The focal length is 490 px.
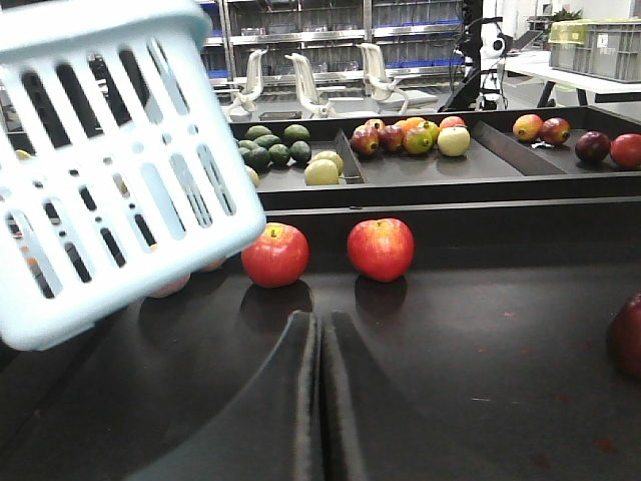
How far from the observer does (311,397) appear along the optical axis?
0.09m

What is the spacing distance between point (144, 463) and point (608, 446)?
1.322ft

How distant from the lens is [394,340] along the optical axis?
1.933 ft

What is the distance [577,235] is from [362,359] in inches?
32.28

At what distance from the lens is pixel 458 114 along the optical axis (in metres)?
1.52

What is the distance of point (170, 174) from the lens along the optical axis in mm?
289

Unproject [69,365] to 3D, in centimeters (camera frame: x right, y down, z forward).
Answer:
(-28.9, 16.3, 58.6)

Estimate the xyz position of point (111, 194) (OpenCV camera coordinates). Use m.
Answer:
(-0.115, -0.018, 0.280)

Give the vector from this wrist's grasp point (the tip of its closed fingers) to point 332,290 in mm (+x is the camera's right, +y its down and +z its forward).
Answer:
(21, 62, 591)

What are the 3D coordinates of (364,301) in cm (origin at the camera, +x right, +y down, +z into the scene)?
(6.4, 10.3, 67.7)

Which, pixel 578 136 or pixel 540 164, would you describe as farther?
pixel 578 136

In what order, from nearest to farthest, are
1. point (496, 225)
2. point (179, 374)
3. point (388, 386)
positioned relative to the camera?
point (388, 386) → point (179, 374) → point (496, 225)

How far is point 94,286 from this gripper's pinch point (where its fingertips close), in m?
0.20

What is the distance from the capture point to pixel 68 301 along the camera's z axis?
26.6cm

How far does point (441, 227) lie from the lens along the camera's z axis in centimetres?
80.7

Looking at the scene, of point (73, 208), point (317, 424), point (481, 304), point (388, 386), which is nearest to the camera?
point (388, 386)

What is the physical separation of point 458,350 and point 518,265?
24.4 centimetres

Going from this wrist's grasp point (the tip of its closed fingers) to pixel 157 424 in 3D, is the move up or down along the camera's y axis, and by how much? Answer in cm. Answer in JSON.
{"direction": "down", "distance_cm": 16.3}

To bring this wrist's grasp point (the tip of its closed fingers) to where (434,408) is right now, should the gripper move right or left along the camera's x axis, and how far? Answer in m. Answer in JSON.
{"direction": "right", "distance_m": 0.113}

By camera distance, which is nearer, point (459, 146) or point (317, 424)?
point (317, 424)

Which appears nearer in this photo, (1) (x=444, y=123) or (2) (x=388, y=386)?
(2) (x=388, y=386)

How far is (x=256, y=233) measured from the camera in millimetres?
319

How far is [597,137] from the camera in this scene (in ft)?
3.78

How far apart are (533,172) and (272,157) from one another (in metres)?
0.64

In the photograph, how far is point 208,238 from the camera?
0.984 ft

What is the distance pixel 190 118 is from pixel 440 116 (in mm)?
1335

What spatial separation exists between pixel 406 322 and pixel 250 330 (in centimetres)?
19.6
